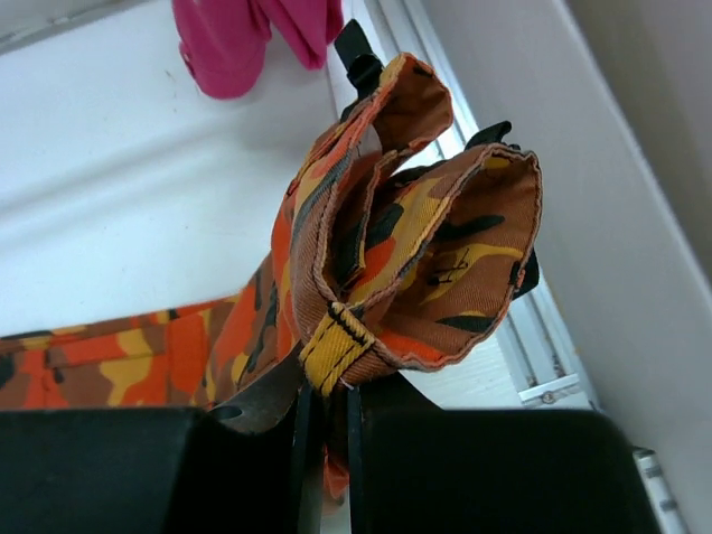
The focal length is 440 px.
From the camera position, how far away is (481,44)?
47.6 centimetres

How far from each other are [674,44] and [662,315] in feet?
0.666

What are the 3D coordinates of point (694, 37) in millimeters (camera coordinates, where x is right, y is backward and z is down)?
(233, -302, -158)

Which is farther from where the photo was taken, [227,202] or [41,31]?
[41,31]

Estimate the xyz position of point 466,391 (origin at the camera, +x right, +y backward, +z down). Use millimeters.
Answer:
(111, -442, 125)

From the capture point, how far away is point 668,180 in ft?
1.072

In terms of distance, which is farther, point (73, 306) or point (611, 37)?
point (73, 306)

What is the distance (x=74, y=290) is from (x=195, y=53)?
0.307m

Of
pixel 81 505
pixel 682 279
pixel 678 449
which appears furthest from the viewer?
pixel 678 449

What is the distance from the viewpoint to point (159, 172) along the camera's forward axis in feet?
1.731

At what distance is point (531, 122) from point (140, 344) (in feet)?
1.548

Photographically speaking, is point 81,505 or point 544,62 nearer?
point 81,505

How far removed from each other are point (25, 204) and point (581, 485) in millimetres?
664

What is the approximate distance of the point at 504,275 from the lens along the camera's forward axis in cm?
12.8

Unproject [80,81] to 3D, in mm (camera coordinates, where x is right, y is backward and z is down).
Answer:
(-357, -568, -240)

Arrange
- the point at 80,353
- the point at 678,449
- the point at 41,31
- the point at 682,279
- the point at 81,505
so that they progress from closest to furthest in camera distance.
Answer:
the point at 81,505
the point at 682,279
the point at 678,449
the point at 80,353
the point at 41,31

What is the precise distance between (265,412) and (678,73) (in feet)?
1.280

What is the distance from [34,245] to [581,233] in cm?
60.6

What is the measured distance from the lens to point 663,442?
389mm

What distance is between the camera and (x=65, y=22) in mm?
592

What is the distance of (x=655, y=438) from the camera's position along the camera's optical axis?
15.62 inches

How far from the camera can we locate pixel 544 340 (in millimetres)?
460

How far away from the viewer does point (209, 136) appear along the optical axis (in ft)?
1.745
